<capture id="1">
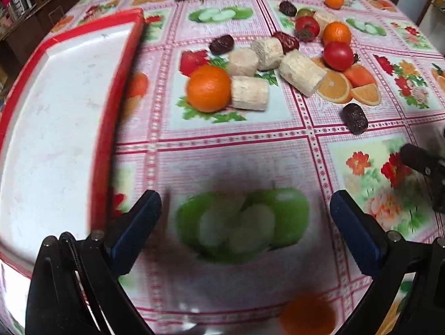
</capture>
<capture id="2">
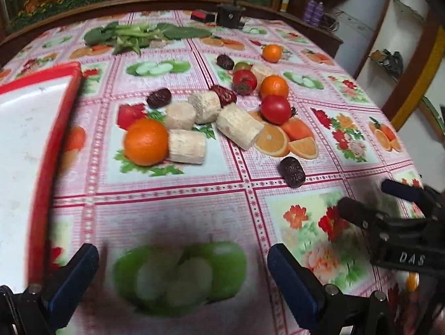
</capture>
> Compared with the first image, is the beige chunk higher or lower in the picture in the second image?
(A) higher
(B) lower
B
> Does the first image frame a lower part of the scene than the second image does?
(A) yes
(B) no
A
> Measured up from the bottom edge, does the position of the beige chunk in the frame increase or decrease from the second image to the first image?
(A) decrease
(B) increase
B
